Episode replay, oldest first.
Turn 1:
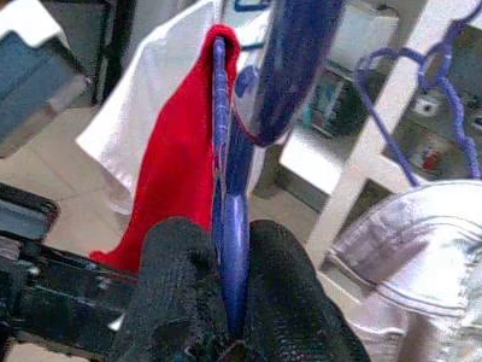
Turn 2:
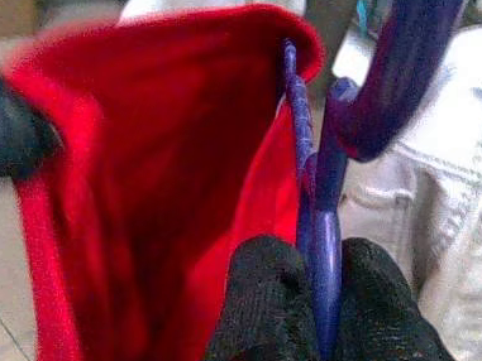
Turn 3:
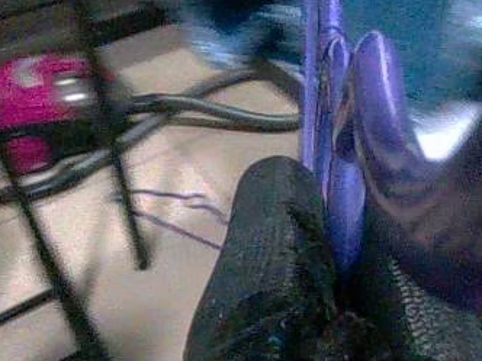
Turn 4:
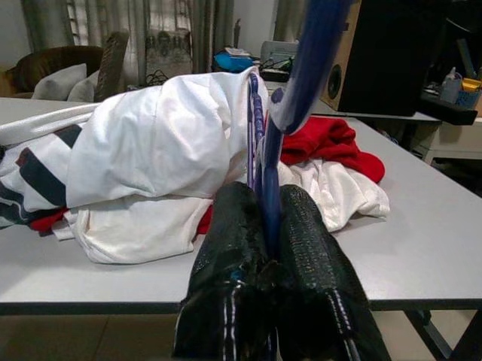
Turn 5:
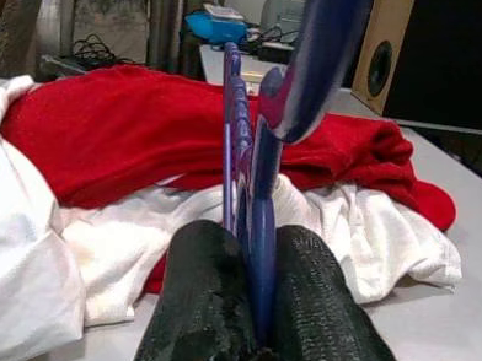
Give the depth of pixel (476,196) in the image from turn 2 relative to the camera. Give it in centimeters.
32.0 cm
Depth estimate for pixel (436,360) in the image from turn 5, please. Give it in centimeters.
34.7 cm
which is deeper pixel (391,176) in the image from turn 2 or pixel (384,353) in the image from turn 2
pixel (391,176) in the image from turn 2
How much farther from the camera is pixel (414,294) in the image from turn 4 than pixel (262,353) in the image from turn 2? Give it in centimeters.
25.0 cm
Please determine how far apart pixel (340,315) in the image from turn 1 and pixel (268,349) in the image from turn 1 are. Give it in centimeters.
1.4 cm
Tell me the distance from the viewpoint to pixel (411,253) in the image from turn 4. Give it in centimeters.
36.9 cm
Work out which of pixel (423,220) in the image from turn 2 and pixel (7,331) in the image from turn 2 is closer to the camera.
pixel (423,220) in the image from turn 2
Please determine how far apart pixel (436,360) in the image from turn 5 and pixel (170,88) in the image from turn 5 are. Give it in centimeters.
27.9 cm
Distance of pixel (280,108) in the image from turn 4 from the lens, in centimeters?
6.0 cm
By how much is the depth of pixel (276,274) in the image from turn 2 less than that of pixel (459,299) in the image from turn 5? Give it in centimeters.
35.0 cm
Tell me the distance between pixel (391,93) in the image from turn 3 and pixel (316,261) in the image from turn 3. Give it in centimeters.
2.4 cm
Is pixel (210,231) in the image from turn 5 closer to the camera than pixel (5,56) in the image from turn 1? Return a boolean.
true
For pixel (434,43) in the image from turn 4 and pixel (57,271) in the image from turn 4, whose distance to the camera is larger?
pixel (434,43) in the image from turn 4
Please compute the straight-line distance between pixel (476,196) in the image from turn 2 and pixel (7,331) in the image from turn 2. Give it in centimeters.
87.7 cm
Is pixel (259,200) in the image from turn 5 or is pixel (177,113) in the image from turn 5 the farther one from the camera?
pixel (177,113) in the image from turn 5
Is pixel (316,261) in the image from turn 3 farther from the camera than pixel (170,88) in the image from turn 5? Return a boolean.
false
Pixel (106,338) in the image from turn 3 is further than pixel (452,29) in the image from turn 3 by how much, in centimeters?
76.7 cm
